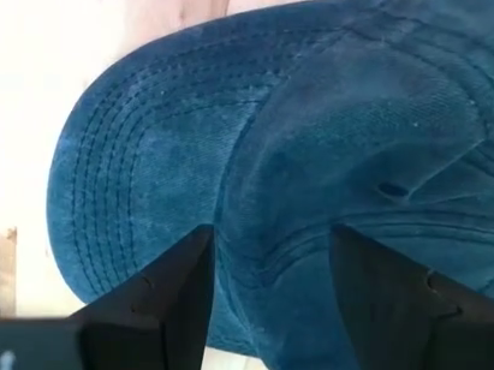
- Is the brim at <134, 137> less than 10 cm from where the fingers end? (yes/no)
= yes
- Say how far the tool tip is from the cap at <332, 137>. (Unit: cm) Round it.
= 4
